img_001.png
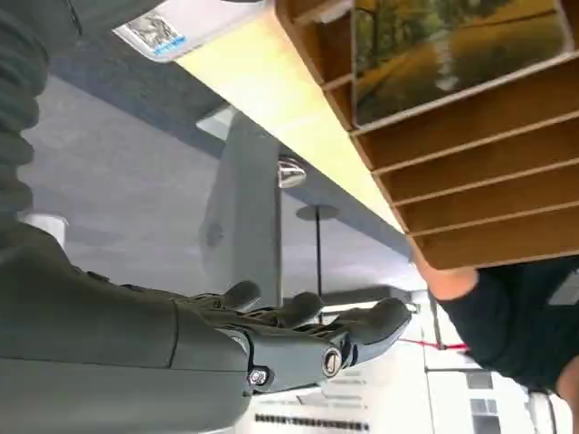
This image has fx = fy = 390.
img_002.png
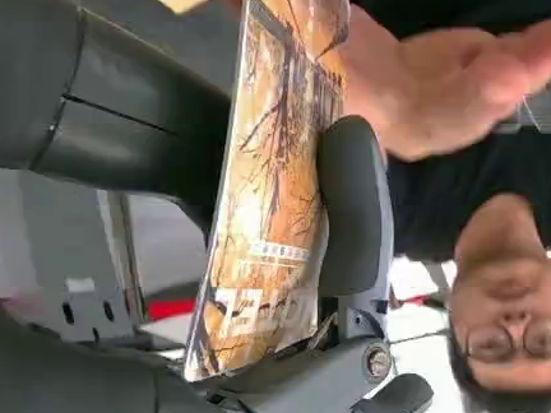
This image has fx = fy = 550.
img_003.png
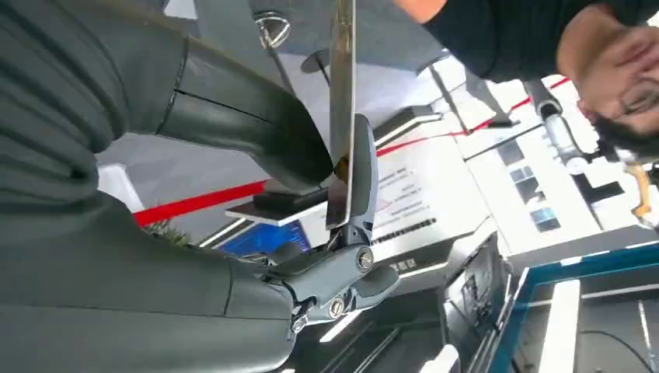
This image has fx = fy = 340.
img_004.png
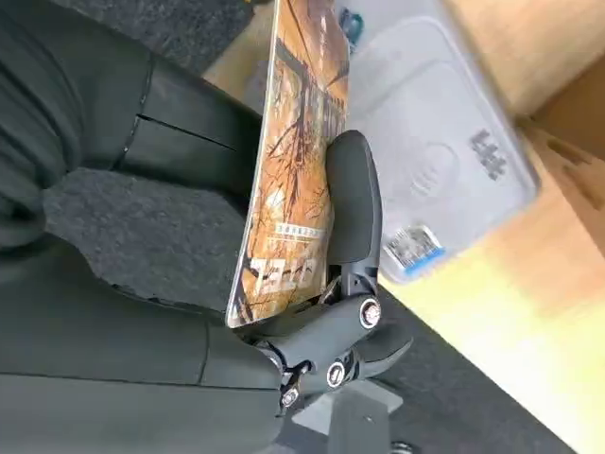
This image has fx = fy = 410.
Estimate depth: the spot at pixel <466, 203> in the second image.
0.835 m or so.
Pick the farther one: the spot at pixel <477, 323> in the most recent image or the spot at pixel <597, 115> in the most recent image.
The spot at pixel <477, 323> in the most recent image, I'd say.
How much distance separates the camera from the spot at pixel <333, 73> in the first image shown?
It's about 0.162 m away.
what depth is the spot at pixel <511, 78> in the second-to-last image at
About 0.770 m from the camera.
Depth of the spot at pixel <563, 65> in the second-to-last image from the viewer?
Somewhere near 0.708 m.
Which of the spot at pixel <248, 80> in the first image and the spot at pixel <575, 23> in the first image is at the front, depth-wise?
The spot at pixel <575, 23> in the first image, by the look of it.
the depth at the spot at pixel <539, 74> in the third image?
That's 0.759 m.
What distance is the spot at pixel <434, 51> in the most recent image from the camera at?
Somewhere near 0.155 m.
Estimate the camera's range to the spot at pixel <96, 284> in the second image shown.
About 1.375 m.
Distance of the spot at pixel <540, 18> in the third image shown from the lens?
The camera is 0.679 m from the spot at pixel <540, 18> in the third image shown.
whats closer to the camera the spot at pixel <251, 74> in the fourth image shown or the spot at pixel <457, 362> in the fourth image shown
I'd say the spot at pixel <251, 74> in the fourth image shown.
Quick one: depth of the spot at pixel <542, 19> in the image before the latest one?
Somewhere near 0.679 m.
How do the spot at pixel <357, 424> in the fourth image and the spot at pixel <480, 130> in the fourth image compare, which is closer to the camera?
The spot at pixel <480, 130> in the fourth image, I think.
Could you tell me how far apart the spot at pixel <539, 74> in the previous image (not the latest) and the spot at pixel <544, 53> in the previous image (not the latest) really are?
That's roughly 0.056 m.
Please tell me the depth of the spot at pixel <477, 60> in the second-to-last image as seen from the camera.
The camera is 0.736 m from the spot at pixel <477, 60> in the second-to-last image.
